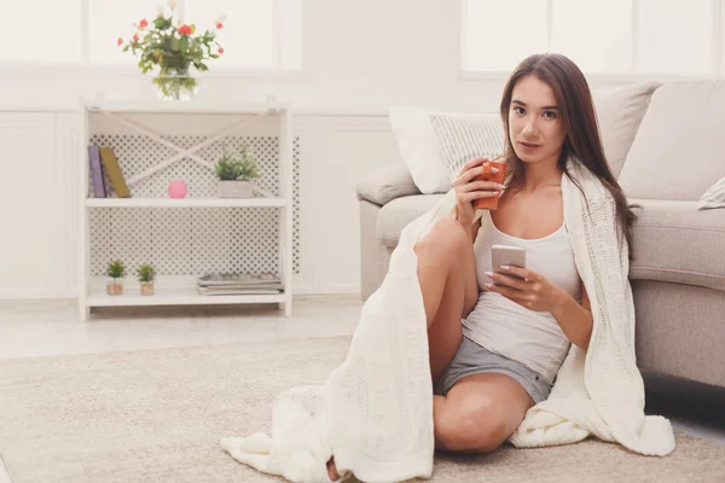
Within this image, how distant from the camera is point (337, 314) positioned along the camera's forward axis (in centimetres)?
396

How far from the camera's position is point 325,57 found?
4.30 m

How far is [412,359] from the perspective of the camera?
5.80 feet

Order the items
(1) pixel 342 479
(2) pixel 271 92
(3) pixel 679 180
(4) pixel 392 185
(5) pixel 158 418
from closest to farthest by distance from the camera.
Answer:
(1) pixel 342 479
(5) pixel 158 418
(3) pixel 679 180
(4) pixel 392 185
(2) pixel 271 92

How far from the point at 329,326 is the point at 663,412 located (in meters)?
1.60

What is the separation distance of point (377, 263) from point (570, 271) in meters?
1.44

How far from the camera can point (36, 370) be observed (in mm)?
2742

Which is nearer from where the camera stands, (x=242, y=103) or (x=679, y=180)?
(x=679, y=180)

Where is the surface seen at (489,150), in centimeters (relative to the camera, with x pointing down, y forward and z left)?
(-31, 329, -43)

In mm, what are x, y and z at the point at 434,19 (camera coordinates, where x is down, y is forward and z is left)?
(-1002, 4379, -325)

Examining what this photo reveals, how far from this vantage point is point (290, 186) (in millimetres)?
3814

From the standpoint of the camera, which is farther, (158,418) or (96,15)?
(96,15)

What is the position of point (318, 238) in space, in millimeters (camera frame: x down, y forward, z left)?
(-13, 4324, 197)

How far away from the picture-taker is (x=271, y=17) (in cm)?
447

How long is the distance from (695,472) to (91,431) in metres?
1.22

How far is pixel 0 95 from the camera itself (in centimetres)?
410

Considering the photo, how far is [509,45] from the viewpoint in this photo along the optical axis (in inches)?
184

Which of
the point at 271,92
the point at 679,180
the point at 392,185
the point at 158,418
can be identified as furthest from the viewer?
the point at 271,92

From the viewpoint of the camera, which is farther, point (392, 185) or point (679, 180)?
point (392, 185)

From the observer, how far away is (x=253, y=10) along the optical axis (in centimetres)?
446

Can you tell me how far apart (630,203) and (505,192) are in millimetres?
324

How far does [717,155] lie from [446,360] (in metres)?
1.19

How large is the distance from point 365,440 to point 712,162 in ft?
4.88
